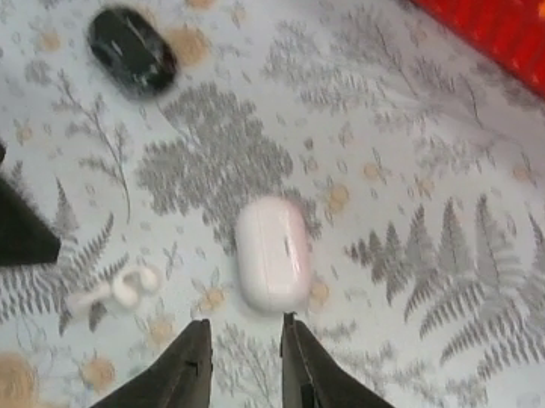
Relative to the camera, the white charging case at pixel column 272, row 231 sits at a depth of 331 mm.
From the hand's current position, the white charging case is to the right.
